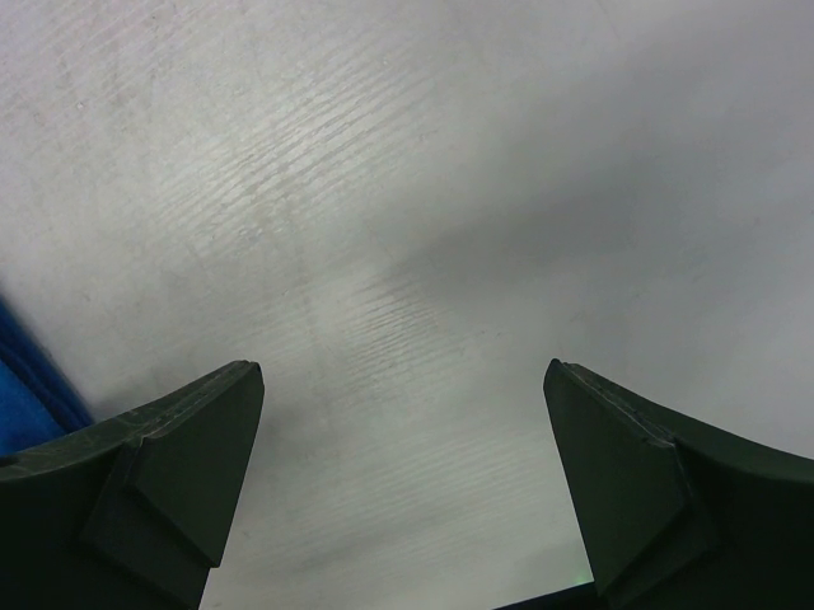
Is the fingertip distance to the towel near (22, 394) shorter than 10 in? yes
